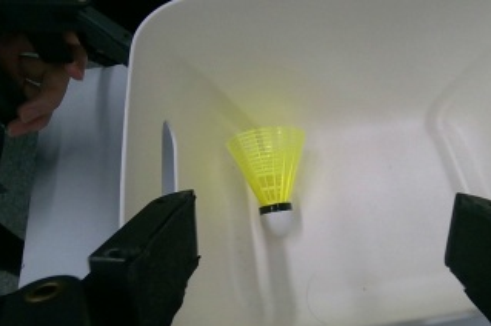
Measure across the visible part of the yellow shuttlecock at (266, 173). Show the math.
Physical size ~ 6.3 cm
Endpoints: (266, 126), (266, 209)
Size in the image = 209 - 126 = 83 px
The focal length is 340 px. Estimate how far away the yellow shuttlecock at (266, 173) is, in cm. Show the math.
Depth = focal length * physical size / size in the image = 340 * 6.3 / 83 = 25.8 cm
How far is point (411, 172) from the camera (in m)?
0.29
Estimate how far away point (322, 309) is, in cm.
25.3
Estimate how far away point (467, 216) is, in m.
0.09
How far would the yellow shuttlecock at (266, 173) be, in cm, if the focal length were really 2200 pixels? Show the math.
Depth = focal length * physical size / size in the image = 2200 * 6.3 / 83 = 167.0 cm
